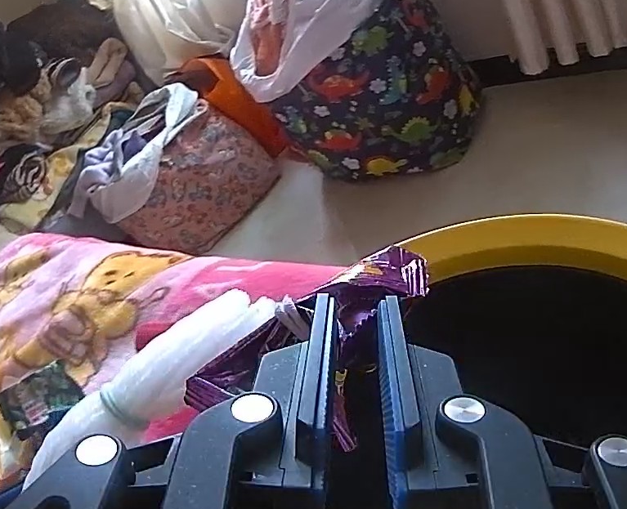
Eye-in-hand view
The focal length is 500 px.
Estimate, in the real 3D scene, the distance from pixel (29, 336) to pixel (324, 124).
Around 89.8 cm
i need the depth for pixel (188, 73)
Around 164.7 cm
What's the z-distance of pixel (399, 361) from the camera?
Around 9.6 cm
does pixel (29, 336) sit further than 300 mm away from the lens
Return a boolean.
True
